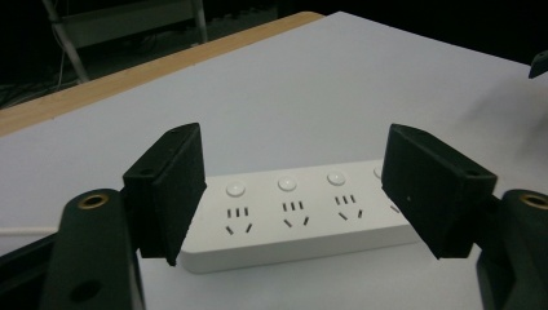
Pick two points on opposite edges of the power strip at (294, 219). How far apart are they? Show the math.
Actual span ≈ 7.2 cm
Edges: (287, 169), (300, 259)
Span in pixels = √((300 − 287)² + (259 − 169)²) = 91 px
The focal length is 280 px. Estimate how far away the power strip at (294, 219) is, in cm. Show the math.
Distance from the camera = focal length × actual span / span in pixels = 280 × 7.2 / 91 = 22.2 cm
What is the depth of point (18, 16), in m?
1.287
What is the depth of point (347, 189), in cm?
22.7
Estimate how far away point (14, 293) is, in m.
0.061
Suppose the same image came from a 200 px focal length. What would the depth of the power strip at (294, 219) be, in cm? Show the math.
Distance from the camera = focal length × actual span / span in pixels = 200 × 7.2 / 91 = 15.8 cm
